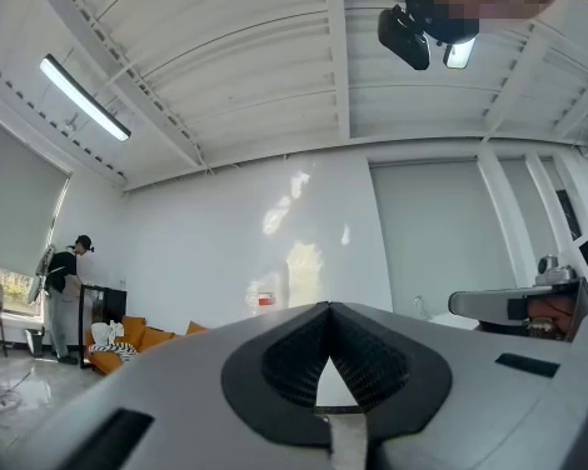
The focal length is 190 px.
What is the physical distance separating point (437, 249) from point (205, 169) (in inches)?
120.16

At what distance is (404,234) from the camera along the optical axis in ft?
5.969

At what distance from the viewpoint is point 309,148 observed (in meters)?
2.086

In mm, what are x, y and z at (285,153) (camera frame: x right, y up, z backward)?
(-118, 992, -2177)

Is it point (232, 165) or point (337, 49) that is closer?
point (337, 49)

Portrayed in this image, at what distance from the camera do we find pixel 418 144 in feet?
6.063

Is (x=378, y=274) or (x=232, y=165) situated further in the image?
(x=232, y=165)

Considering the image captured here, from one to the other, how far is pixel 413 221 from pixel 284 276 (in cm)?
150.9

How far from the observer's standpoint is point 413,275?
169.0 cm

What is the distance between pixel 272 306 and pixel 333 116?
2039 mm

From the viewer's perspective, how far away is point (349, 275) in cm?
172.1

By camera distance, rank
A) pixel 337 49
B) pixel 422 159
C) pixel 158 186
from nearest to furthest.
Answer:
pixel 337 49 < pixel 422 159 < pixel 158 186

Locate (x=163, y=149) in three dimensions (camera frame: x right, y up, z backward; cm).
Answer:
(-188.5, 113.8, -230.0)

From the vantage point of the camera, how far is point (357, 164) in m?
2.005

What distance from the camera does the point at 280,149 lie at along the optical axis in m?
2.142

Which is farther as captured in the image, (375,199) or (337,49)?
(375,199)

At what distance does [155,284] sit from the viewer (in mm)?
2322

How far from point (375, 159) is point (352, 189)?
0.558m

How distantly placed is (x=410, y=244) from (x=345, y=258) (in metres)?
0.745

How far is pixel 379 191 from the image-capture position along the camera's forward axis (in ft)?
6.618

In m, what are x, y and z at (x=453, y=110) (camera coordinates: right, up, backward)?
(1.830, 1.440, -1.433)

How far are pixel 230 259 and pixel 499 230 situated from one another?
10.526 feet

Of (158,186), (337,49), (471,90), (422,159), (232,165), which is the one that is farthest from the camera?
(158,186)
